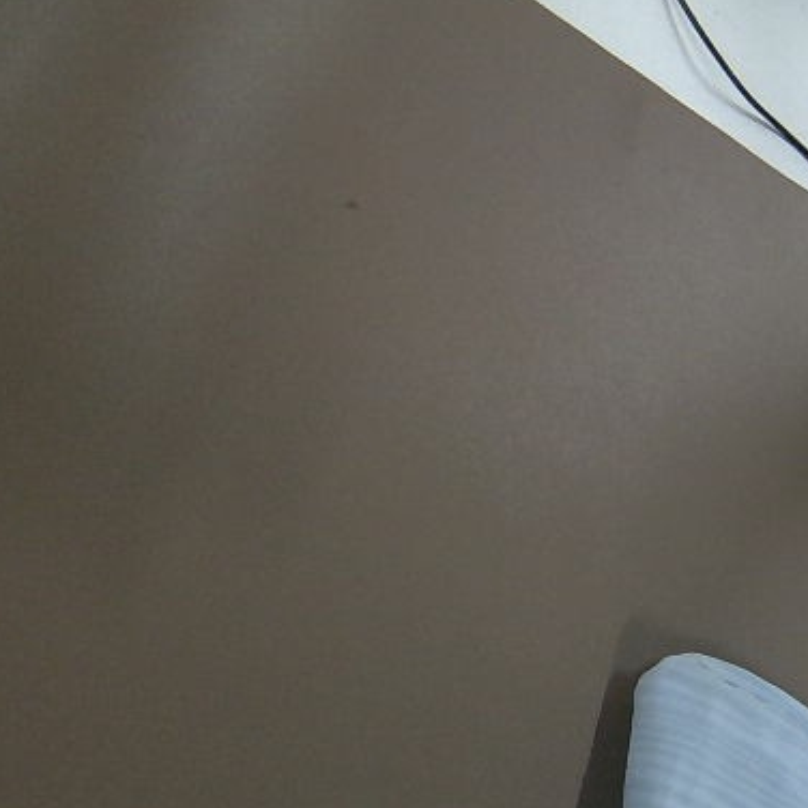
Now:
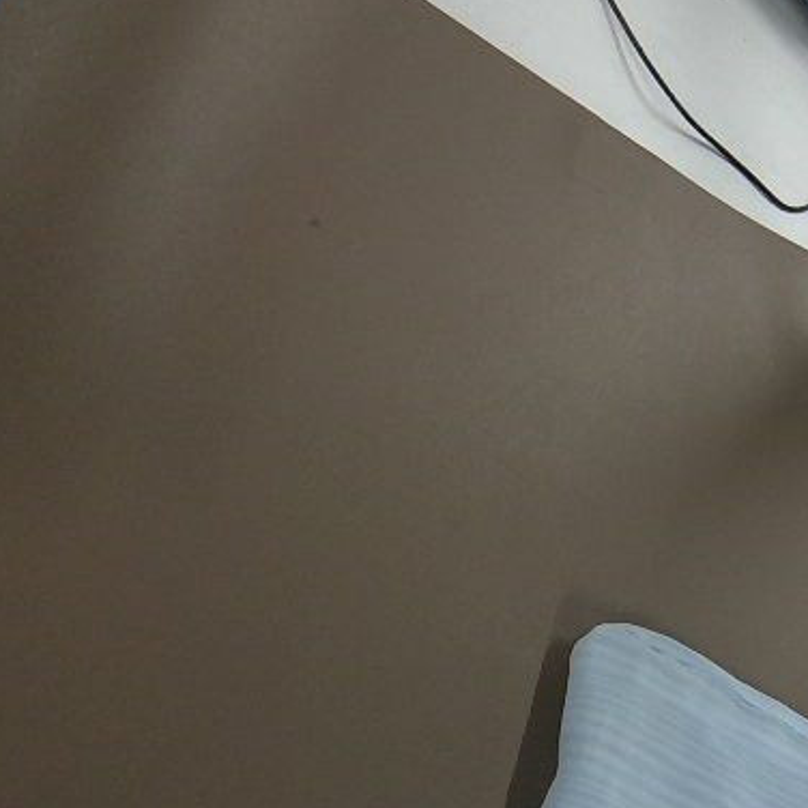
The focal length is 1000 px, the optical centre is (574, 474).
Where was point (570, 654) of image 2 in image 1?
[635, 688]
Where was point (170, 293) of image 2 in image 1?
[188, 284]
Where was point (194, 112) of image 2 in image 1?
[215, 79]
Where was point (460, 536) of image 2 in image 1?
[513, 557]
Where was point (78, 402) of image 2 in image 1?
[83, 410]
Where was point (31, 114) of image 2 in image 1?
[30, 80]
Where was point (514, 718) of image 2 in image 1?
[574, 764]
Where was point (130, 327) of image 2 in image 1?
[142, 323]
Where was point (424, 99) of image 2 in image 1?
[470, 66]
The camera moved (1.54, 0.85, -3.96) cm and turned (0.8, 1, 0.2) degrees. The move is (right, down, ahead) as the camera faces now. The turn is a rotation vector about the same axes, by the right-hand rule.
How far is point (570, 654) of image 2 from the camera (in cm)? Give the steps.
In image 1: (635, 688)
Lens distortion: small
With the camera's turn undone = (635, 688) rotated by (-0.8, -1, -0.2) degrees = (618, 702)
Disparity in x = 618 - 570 = 48 px
Pixels from centre = 618 - 574 = 44 px
Depth = (focal length * move right - pixels from centre * move ahead) / disparity = (1000 * 1.54 - 44 * (-3.96)) / 48 = (1540 - (-174.24)) / 48 = 1714.24 / 48 = 35.7 cm
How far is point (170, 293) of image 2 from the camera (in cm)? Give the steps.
In image 1: (188, 284)
Lens distortion: small
With the camera's turn undone = (188, 284) rotated by (-0.8, -1, -0.2) degrees = (168, 299)
Disparity in y = 299 - 293 = 6 px, too small to triangulate
Depth ~ 31.8 cm
